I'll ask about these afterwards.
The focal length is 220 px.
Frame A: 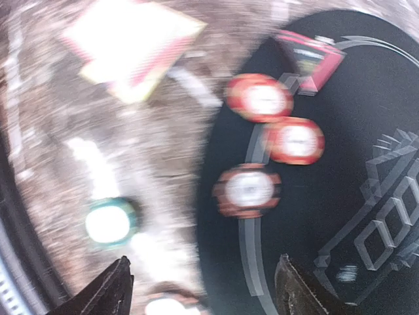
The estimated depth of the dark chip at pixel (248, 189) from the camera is 17 cm.
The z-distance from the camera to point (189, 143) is 18 cm.
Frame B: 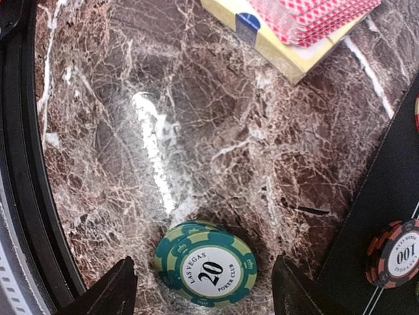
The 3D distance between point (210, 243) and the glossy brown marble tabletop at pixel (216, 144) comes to 4 cm.
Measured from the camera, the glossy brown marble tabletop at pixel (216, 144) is 10 cm away.
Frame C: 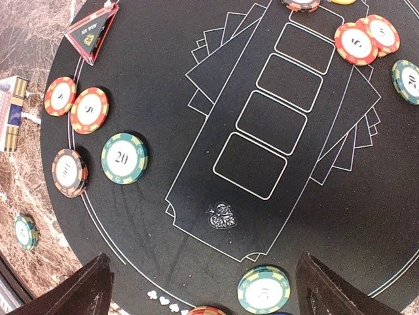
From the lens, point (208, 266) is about 16 cm away.
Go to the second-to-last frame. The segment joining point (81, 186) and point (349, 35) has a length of 17 cm.
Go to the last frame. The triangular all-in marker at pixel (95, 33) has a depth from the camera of 18 cm.
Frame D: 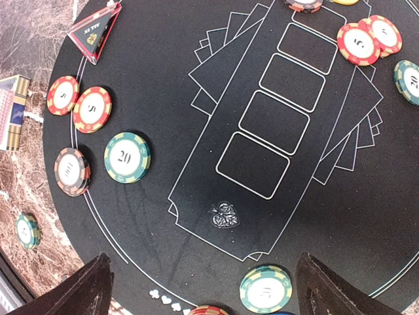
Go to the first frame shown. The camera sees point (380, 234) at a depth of 17 cm.
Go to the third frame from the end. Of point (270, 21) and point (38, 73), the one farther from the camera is point (38, 73).
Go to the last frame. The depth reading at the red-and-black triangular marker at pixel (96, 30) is 18 cm.
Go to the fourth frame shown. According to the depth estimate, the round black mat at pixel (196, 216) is 16 cm from the camera.
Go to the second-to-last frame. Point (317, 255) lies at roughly 14 cm from the camera.
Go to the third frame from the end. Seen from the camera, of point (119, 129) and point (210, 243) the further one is point (119, 129).
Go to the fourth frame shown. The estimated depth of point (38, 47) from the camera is 21 cm.
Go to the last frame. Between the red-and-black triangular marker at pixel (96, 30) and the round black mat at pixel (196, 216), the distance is 20 cm.
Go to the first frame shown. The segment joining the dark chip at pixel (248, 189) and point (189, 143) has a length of 6 cm.
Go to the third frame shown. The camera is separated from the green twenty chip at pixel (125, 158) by 17 cm.
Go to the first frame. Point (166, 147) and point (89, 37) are 12 cm apart.
